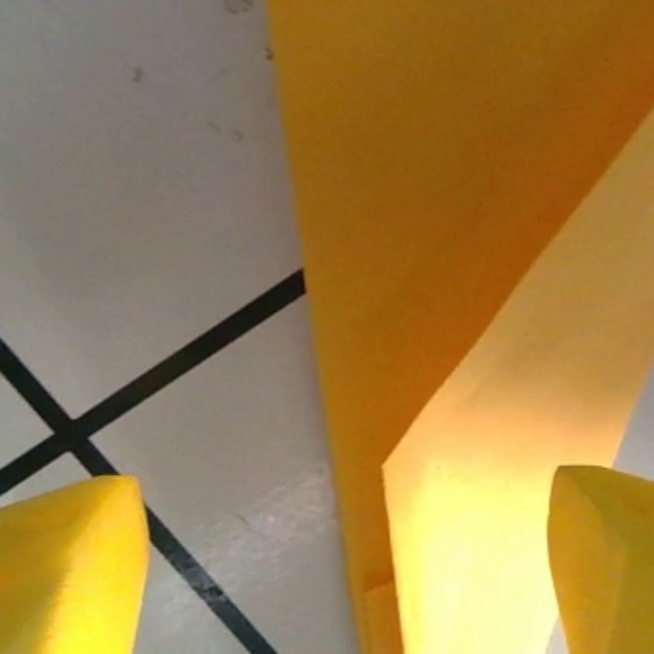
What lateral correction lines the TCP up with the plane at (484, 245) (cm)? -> right 2.3 cm
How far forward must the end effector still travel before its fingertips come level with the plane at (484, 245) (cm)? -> 4.3 cm
